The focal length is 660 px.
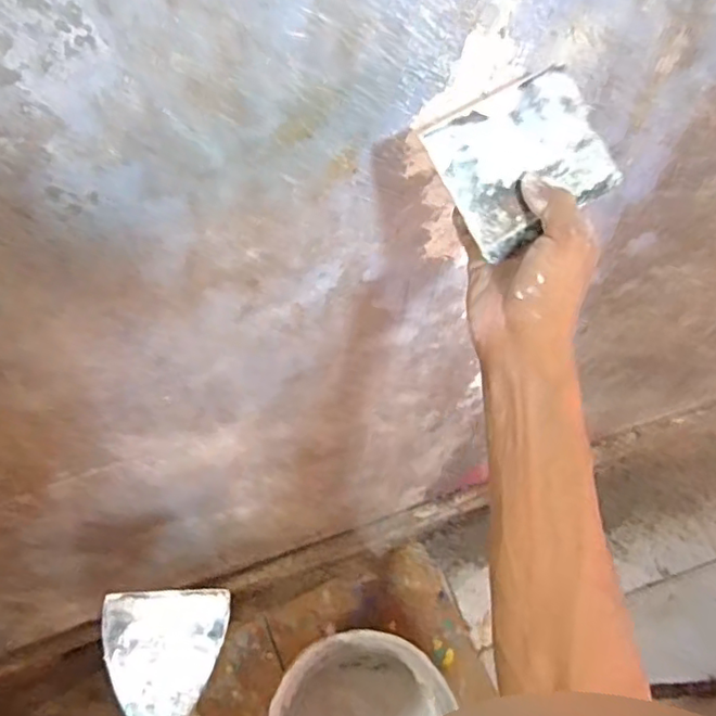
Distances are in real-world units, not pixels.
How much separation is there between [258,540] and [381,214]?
80.6 cm

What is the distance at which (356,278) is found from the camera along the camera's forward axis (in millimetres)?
602

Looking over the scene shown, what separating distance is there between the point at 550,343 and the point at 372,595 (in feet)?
1.592

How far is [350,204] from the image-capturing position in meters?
0.516

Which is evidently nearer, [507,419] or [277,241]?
[507,419]

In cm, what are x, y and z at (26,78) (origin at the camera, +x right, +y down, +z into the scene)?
(-17.8, -15.0, 34.2)

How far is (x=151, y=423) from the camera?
70.5 cm

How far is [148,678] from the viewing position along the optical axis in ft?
1.752

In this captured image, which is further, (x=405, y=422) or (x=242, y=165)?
(x=405, y=422)

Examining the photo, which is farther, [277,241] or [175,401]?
[175,401]

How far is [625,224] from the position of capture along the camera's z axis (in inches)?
27.21

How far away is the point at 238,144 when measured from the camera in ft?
1.412

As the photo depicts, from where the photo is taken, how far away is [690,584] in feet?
4.808

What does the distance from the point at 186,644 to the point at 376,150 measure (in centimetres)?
41.6

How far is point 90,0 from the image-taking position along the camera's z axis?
0.320 meters

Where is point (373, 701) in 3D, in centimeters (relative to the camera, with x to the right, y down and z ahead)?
(1.6, 35.9, 72.2)

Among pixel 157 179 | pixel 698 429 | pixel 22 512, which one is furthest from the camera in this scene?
pixel 698 429

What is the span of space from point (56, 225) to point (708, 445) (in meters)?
1.559

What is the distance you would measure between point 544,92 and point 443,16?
0.267 ft

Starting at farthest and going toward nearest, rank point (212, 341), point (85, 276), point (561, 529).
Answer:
point (212, 341) → point (85, 276) → point (561, 529)

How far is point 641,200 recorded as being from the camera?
2.177 feet

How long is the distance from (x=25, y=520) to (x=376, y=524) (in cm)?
67.9

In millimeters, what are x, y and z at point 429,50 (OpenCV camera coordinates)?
(46, -201, 412)
